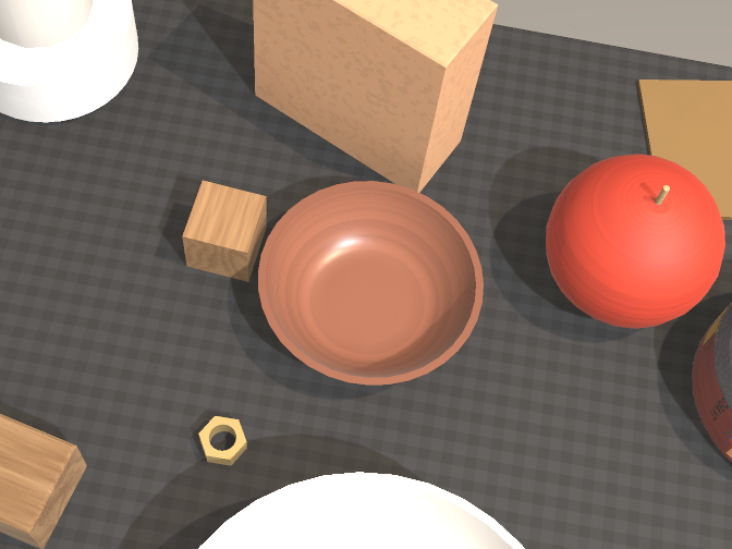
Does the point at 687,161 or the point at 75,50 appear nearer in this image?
the point at 75,50

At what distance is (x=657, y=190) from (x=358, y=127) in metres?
0.13

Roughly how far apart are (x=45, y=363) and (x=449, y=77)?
0.634ft

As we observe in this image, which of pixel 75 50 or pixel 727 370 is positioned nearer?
pixel 727 370

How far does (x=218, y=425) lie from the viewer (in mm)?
435

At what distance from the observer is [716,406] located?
440mm

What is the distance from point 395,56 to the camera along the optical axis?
42.3 cm

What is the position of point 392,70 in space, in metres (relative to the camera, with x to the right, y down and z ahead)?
(0.010, -0.077, 0.431)

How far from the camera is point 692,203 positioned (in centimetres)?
43.1

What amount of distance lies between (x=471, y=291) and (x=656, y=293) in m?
0.07

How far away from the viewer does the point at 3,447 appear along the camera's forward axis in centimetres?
40.5

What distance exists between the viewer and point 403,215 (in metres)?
0.47

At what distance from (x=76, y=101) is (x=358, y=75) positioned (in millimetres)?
127

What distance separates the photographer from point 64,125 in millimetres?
498

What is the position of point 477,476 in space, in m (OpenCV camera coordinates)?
(0.043, 0.078, 0.443)

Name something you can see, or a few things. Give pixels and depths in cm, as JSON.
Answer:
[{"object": "nut", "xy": [218, 427], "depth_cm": 43.7}, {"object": "box", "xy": [375, 75], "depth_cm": 44.1}, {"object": "bowl", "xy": [370, 282], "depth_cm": 47.1}]

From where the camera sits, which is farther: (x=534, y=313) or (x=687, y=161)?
(x=687, y=161)

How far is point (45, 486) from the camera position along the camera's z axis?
1.313 feet
